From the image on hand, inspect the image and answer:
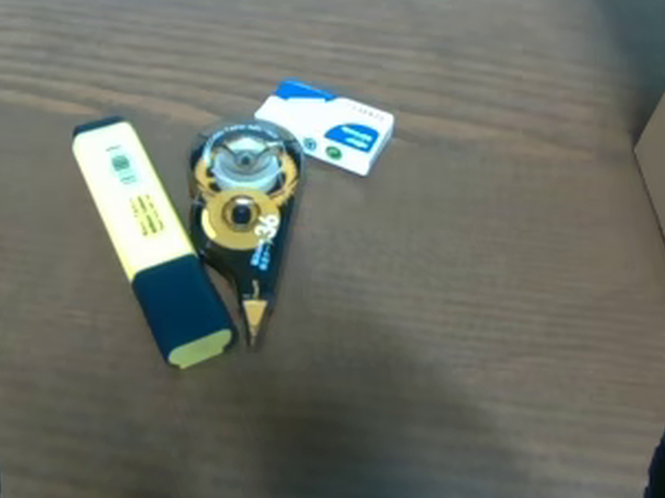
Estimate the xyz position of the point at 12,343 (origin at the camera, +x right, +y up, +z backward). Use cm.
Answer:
(-10.8, -3.2, -23.9)

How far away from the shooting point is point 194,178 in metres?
0.28

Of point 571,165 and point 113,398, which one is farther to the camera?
point 571,165

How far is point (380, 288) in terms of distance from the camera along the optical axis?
268 mm

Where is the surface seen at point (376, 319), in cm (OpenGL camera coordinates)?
(1.6, -2.5, -25.9)

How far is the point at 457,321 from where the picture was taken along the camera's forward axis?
26.2cm

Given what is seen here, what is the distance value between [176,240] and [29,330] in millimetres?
58

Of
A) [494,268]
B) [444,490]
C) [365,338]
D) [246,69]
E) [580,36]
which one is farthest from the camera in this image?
[580,36]

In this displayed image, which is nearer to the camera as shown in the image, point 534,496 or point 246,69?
point 534,496

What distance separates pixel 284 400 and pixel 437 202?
0.355ft

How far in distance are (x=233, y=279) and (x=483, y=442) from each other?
100 mm

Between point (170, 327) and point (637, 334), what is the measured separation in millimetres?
168

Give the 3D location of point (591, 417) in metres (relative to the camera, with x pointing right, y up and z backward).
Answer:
(0.087, -0.056, -0.244)

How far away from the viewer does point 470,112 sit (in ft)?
1.09

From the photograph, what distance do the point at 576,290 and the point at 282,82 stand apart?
0.16m

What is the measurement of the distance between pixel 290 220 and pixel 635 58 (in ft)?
0.72

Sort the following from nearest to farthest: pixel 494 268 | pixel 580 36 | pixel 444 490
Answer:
pixel 444 490
pixel 494 268
pixel 580 36

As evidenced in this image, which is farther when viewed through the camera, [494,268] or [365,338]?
[494,268]

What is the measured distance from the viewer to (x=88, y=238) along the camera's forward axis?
269mm

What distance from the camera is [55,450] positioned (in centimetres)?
22.0

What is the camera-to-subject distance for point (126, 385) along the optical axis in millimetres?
235

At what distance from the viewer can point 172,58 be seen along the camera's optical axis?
0.34 meters

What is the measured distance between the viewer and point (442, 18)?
1.243 ft
